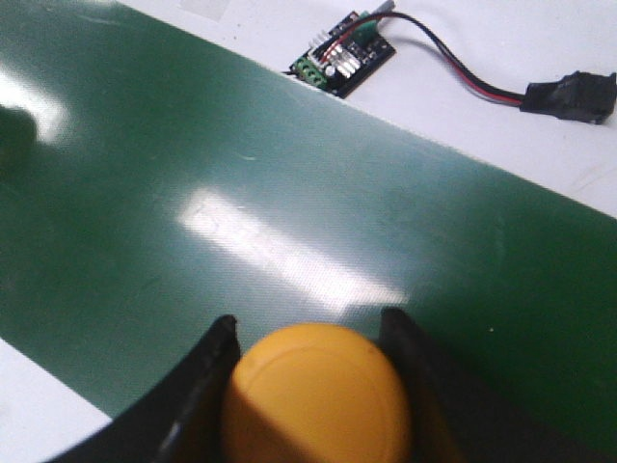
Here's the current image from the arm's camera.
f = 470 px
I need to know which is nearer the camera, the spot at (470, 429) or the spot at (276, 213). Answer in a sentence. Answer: Of the spot at (470, 429) and the spot at (276, 213), nearest the camera position is the spot at (470, 429).
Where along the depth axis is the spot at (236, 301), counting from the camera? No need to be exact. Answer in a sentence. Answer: The camera depth at the spot at (236, 301) is 7 inches.
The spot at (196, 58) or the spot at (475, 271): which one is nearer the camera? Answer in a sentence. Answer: Weighing the spot at (196, 58) against the spot at (475, 271) for camera distance, the nearer is the spot at (475, 271).
